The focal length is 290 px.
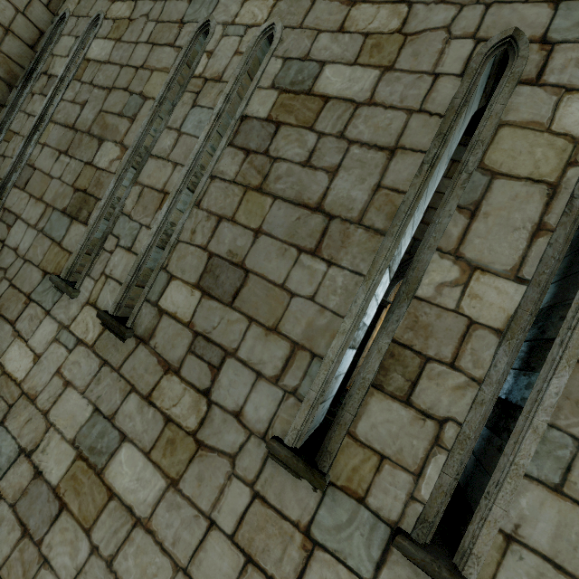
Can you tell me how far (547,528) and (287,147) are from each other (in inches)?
127

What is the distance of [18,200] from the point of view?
13.4 feet

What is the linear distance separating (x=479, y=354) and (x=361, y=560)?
1.51m

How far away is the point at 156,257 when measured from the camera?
10.3 ft

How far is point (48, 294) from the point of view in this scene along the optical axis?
3400mm

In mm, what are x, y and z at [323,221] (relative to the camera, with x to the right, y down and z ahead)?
(287, -578, 2449)

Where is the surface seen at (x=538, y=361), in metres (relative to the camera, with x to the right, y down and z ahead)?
(1.60, 0.46, 1.86)

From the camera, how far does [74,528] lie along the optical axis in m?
2.35

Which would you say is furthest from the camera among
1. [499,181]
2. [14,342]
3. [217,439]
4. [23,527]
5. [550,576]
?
[14,342]

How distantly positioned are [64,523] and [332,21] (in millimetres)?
5125

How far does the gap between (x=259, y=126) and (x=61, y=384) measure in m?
3.25

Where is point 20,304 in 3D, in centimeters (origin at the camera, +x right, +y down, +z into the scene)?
(-322, 18, 346)

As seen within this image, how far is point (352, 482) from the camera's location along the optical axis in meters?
1.97

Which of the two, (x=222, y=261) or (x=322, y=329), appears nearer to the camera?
(x=322, y=329)

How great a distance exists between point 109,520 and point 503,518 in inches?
110

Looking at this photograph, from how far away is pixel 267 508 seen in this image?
2.06 m

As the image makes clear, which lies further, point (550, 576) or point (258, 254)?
point (258, 254)

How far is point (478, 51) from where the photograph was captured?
2270 mm

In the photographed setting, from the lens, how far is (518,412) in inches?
70.9

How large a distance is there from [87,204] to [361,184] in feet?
10.8

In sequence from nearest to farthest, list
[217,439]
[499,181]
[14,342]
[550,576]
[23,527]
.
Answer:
1. [550,576]
2. [499,181]
3. [217,439]
4. [23,527]
5. [14,342]

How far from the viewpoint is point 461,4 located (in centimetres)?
242

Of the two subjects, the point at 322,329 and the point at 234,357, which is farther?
the point at 234,357
